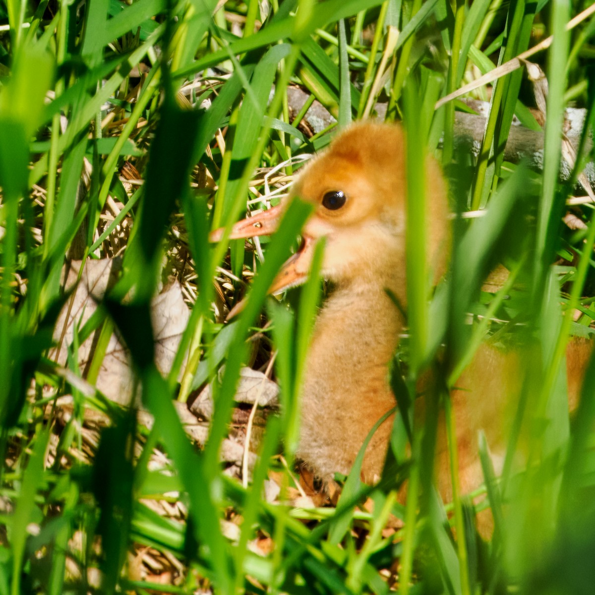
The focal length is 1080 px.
The distance from the camera to the brown dried leaf near (115, 352) is 10 in.
The surface at (354, 194) has a depth from the camera of 11 in.
The surface at (22, 91) is at a depth of 6 in.
